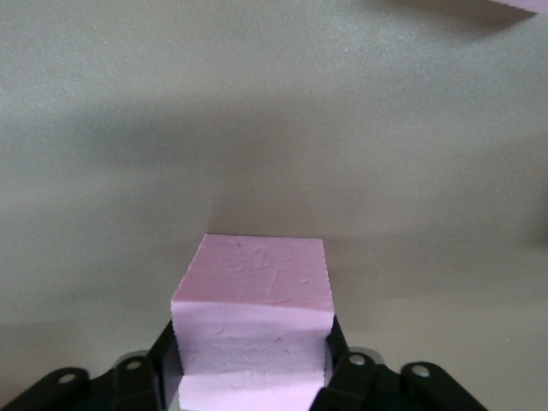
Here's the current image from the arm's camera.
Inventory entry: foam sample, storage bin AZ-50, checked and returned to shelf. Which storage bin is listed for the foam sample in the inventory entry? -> The foam sample is listed in storage bin AZ-50.
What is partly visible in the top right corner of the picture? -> The edge of a pink object.
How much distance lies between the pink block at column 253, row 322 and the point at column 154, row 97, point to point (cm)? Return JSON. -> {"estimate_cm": 10.9}
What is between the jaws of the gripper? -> A pink block with a slightly rough surface is between the jaws.
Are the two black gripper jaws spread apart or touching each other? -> Spread apart.
